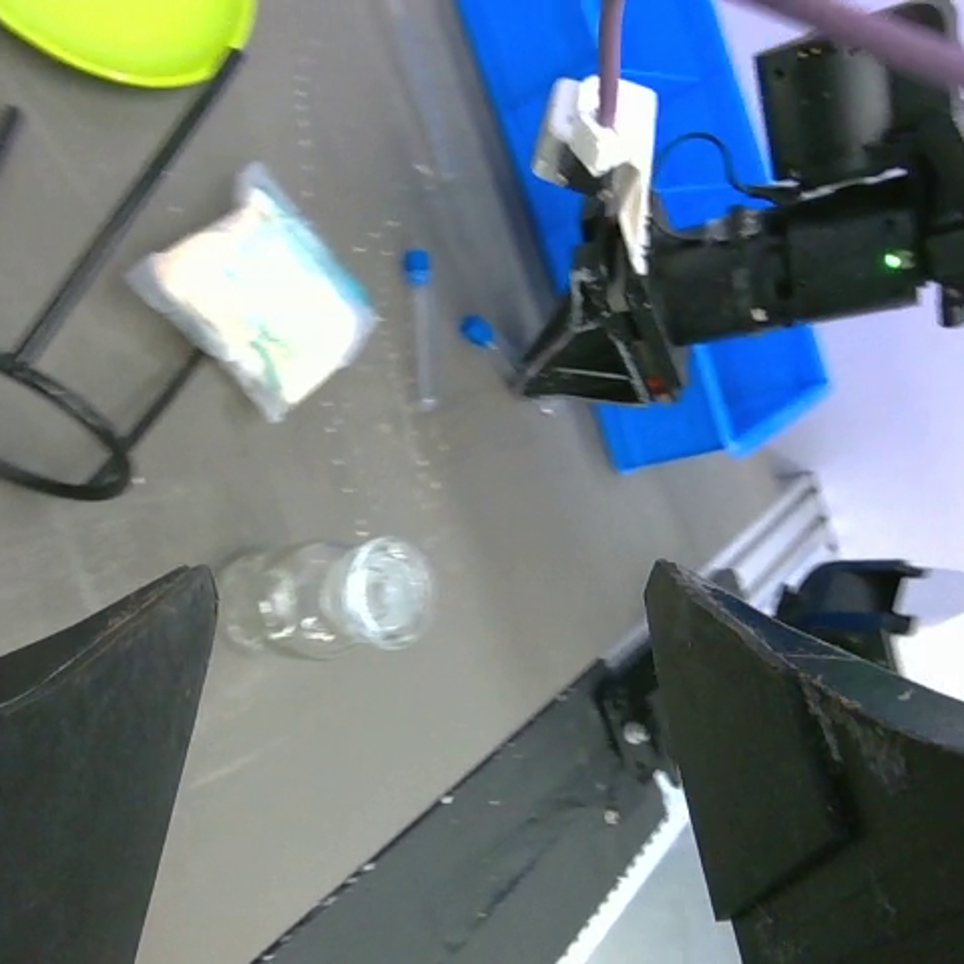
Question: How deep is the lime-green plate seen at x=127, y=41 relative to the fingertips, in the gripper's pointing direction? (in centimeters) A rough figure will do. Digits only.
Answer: 27

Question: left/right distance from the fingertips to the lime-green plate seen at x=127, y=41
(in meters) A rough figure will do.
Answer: left by 0.13

